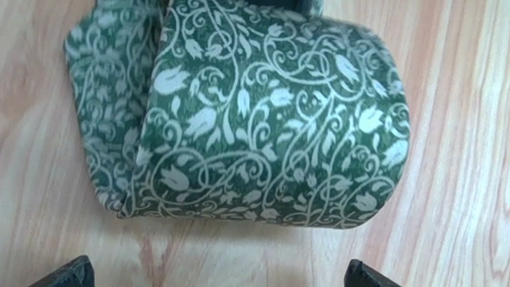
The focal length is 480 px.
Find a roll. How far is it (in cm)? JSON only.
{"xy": [242, 107], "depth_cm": 11.5}
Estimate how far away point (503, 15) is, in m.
0.19
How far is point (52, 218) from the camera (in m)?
0.16
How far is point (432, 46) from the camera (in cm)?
18.4
